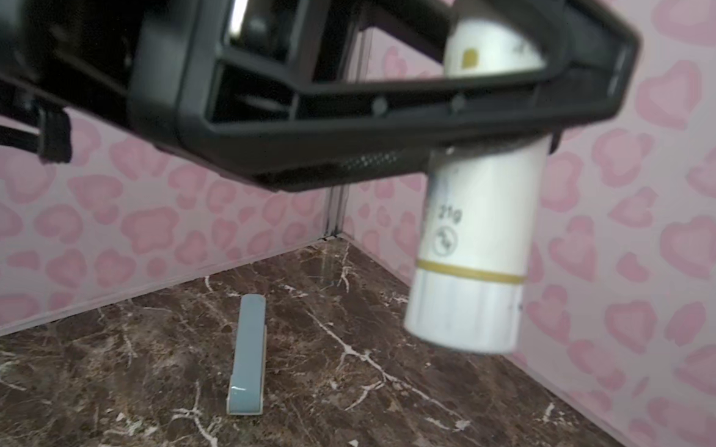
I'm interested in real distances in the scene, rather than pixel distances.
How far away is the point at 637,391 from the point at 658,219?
0.208 m

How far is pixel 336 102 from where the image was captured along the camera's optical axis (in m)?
0.076

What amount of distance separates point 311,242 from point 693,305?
614 millimetres

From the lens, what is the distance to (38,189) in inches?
21.12

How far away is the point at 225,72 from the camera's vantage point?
0.070 m

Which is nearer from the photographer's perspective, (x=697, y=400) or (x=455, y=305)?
(x=455, y=305)

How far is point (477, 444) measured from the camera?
0.472m

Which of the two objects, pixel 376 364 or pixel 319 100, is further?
pixel 376 364

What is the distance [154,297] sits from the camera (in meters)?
0.596

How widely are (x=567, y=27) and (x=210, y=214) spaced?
2.329 feet

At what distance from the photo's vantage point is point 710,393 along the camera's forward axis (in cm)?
47.6

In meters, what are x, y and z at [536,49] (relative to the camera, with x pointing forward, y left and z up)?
(0.088, -0.035, 0.032)

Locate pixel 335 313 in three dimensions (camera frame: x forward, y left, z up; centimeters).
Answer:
(63.8, 3.7, -13.6)

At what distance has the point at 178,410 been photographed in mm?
439

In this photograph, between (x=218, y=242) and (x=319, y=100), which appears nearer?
(x=319, y=100)

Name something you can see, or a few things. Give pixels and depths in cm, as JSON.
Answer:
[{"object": "white glue stick", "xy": [473, 246], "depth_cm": 8.7}, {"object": "grey-blue block", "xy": [249, 360], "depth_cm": 45.4}]

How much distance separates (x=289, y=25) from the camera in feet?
0.261

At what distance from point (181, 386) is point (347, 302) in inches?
11.26
